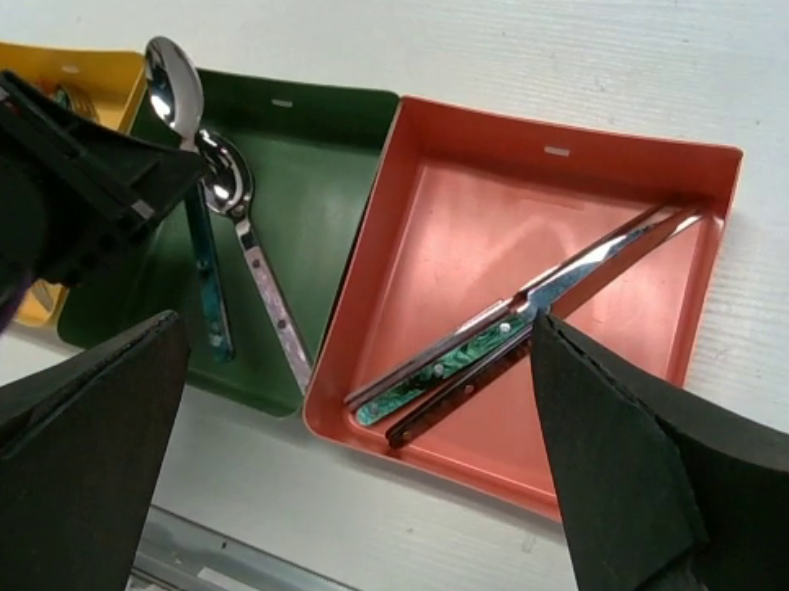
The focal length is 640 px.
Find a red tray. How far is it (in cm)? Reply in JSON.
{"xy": [484, 199], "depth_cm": 40.9}
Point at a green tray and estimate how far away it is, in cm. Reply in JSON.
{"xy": [309, 141], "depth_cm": 45.5}
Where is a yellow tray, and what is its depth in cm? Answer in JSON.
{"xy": [110, 77], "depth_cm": 48.3}
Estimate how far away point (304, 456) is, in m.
0.399
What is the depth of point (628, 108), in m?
0.399
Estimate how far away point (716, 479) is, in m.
0.068
